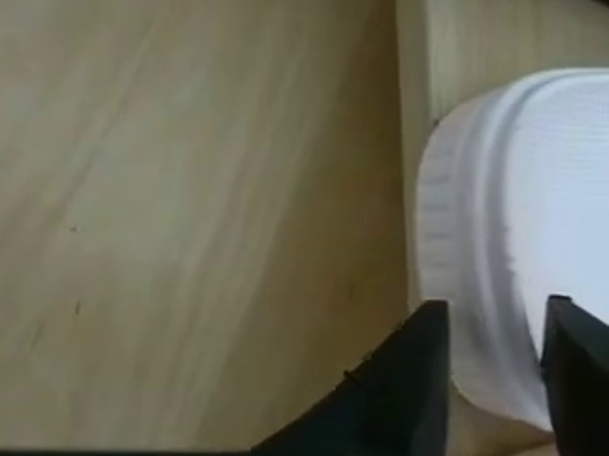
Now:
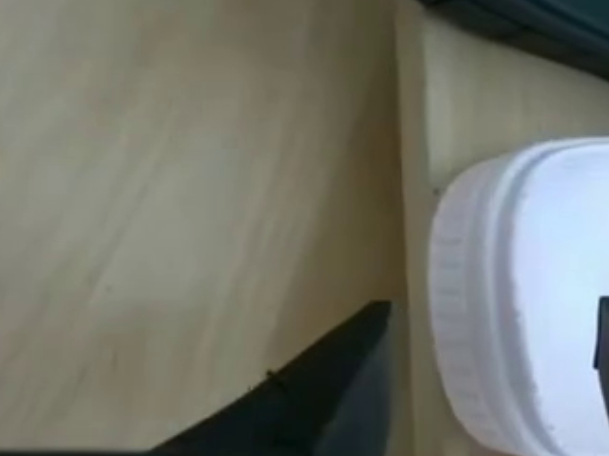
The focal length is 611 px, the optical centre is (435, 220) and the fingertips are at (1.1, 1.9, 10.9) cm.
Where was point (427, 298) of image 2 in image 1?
[415, 245]
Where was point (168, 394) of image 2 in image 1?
[140, 356]
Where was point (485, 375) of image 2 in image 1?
[476, 331]
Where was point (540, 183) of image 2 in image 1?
[540, 114]
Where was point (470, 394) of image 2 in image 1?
[466, 348]
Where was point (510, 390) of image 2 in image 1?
[503, 349]
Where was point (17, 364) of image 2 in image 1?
out of view
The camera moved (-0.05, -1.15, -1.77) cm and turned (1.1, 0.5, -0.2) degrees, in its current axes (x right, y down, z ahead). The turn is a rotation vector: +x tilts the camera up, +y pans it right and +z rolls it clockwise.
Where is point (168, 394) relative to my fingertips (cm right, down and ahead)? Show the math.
In image 1: (140, 356)
Lens distortion: small
Corrected for the turn = (140, 356) rotated by (-1.1, -0.5, 0.2) degrees = (132, 368)
Parallax in x = 132 - 168 = -36 px
Pixels from centre = 132 - 435 = -303 px
Depth = (focal length * move right - pixels from centre * move ahead) / parallax = (611 * (-0.05) - (-303) * (-1.77)) / (-36) = (-30.55 - 536.31) / (-36) = -566.86 / (-36) = 15.7 cm
Right of the camera = (x - centre x) * depth / focal length = (168 - 435) * 15.7 / 611 = -6.9 cm
Down from the camera = (y - centre y) * depth / focal length = (394 - 220) * 15.7 / 611 = 4.5 cm
From the fingertips = (right, down, depth) - fingertips = (-6.9, 4.5, 15.7) - (1.1, 1.9, 10.9) = (-8.0, 2.6, 4.8) cm
Between the fingers? no
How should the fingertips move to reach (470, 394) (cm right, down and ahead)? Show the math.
In image 1: (466, 348)
Lens distortion: small
Corrected for the turn = (466, 348) rotated by (-1.1, -0.5, 0.2) degrees = (460, 360)
Parallax in y = 360 - 394 = -34 px
Pixels from centre = 360 - 220 = 140 px
Depth = (focal length * move down - pixels from centre * move ahead) / parallax = (611 * (-1.15) - 140 * (-1.77)) / (-34) = (-702.65 - (-247.8)) / (-34) = -454.85 / (-34) = 13.4 cm
Right of the camera = (x - centre x) * depth / focal length = (470 - 435) * 13.4 / 611 = 0.8 cm
Down from the camera = (y - centre y) * depth / focal length = (394 - 220) * 13.4 / 611 = 3.8 cm
From the fingertips = (right, down, depth) - fingertips = (0.8, 3.8, 13.4) - (1.1, 1.9, 10.9) = (-0.3, 1.9, 2.5) cm
Between the fingers? no
